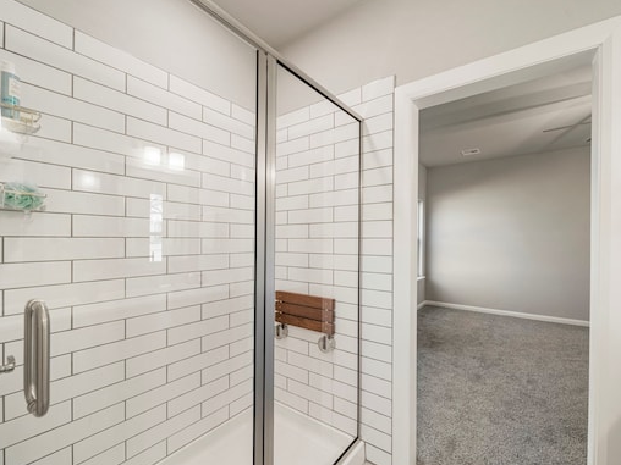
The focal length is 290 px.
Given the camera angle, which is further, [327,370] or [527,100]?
[527,100]

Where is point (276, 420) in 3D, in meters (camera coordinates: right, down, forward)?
(-0.15, 0.89, 1.41)

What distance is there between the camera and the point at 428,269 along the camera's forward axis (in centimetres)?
564

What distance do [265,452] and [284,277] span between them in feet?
2.46

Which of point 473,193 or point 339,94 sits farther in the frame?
point 473,193

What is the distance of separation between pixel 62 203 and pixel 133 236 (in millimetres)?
285

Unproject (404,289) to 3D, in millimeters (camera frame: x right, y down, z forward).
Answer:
(517, 312, 1563)

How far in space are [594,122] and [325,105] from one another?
128 centimetres

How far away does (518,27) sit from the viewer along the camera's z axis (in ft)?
4.09

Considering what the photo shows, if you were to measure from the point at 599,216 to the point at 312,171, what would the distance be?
1364 millimetres

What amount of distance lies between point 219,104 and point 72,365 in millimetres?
1438

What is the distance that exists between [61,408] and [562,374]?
12.3ft

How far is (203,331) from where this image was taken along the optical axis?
1.70 meters

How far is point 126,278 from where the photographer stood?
1.38 meters

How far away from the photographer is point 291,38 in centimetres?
215

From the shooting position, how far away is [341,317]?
5.87ft

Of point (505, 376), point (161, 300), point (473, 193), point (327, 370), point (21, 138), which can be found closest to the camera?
point (21, 138)

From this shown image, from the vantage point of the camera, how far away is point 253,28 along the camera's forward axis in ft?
6.79

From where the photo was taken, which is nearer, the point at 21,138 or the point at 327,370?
the point at 21,138

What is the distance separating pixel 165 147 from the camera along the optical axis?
4.91 ft

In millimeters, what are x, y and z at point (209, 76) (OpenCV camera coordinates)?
(-575, -907, 1707)

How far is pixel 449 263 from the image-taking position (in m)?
5.38

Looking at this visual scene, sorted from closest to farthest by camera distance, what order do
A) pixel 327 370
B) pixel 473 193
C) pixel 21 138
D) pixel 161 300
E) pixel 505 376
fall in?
pixel 21 138
pixel 161 300
pixel 327 370
pixel 505 376
pixel 473 193
